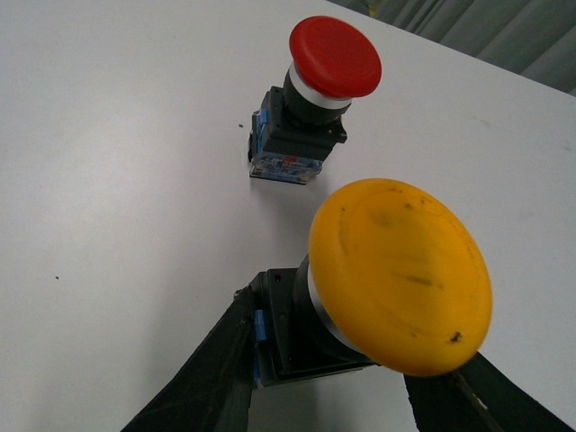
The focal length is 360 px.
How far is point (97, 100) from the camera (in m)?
0.17
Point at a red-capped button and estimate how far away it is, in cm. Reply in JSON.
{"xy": [317, 86], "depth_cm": 12.8}
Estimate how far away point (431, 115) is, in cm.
25.9
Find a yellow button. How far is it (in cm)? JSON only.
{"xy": [396, 269], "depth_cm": 6.2}
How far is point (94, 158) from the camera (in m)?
0.16
